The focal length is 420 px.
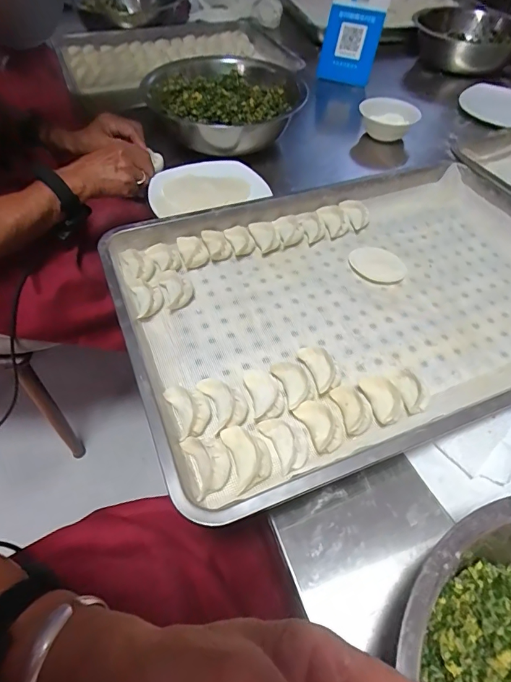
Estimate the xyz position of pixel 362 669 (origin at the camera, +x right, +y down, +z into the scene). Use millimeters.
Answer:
(39, 119, 152)

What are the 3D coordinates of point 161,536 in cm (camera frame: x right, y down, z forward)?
(-9.7, 20.2, 43.4)

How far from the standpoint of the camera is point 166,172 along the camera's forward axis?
27.00 inches

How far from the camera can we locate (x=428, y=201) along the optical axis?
26.70 inches

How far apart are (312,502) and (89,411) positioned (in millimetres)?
928

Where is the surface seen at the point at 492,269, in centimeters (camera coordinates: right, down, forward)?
(33.5, -10.1, 59.2)

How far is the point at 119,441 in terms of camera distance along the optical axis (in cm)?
112.3

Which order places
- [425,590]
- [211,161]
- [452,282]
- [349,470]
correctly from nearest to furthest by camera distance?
[425,590] < [349,470] < [452,282] < [211,161]

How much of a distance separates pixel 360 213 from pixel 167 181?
0.32 meters

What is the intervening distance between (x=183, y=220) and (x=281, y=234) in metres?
0.14

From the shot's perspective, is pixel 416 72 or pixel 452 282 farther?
pixel 416 72

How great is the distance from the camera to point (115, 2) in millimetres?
1202

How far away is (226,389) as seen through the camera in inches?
16.67

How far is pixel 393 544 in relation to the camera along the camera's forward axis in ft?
1.20

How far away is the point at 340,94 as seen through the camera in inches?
39.84

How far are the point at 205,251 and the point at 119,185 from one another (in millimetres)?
197

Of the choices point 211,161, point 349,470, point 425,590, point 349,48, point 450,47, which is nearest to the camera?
point 425,590

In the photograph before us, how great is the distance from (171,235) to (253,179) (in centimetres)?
20.9

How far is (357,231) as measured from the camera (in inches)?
24.76

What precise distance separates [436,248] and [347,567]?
46.3cm

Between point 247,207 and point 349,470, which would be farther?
point 247,207

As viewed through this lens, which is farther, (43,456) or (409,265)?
(43,456)

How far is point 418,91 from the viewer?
1147 mm
